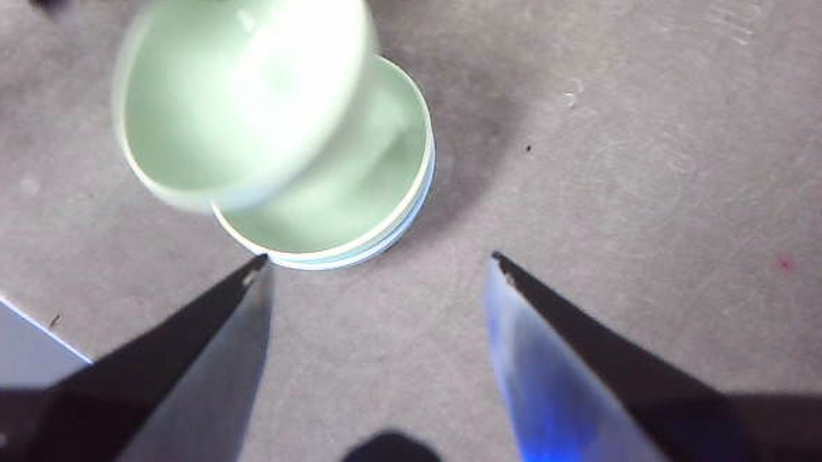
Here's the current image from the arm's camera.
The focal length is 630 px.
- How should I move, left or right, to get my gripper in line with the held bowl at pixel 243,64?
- left
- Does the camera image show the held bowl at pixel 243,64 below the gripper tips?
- no
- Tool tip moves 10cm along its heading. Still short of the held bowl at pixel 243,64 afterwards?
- yes
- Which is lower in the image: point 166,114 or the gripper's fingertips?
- the gripper's fingertips
